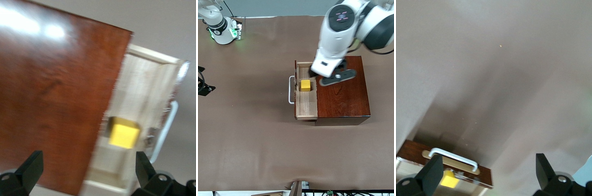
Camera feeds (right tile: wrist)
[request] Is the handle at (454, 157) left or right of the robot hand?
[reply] left
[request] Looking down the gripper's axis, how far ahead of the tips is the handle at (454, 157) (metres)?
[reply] 0.340 m
